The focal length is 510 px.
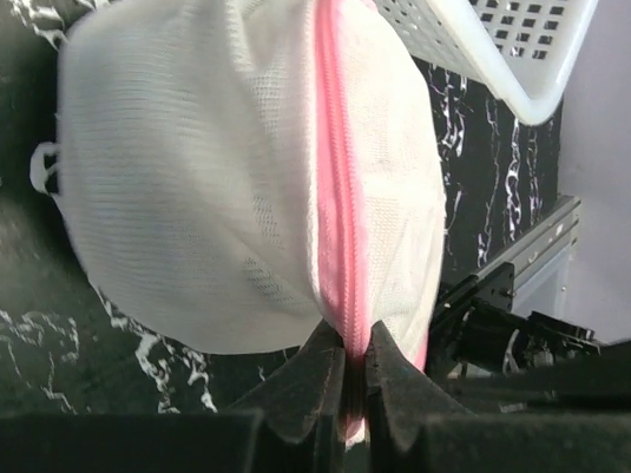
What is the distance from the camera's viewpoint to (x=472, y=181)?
458mm

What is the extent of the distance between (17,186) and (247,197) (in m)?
0.129

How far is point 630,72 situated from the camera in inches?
21.35

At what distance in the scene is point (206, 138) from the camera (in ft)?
0.449

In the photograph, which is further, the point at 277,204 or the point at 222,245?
the point at 222,245

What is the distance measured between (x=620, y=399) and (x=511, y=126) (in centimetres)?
35.4

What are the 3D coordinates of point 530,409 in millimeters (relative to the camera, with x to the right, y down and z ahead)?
(90, 72, 202)

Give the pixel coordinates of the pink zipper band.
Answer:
(341, 207)

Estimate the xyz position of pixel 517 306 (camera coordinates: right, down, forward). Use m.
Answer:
(0.247, 0.085, 0.602)

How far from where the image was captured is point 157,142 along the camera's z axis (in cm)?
14.6

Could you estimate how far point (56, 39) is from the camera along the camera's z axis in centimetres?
21.0

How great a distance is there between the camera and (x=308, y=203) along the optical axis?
0.112 metres

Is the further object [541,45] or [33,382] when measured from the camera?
[541,45]

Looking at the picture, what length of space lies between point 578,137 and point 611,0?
15.5 cm

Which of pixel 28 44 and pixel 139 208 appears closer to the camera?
pixel 139 208

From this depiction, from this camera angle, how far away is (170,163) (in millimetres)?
144

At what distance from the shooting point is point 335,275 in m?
0.113

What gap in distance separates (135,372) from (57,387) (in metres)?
0.036
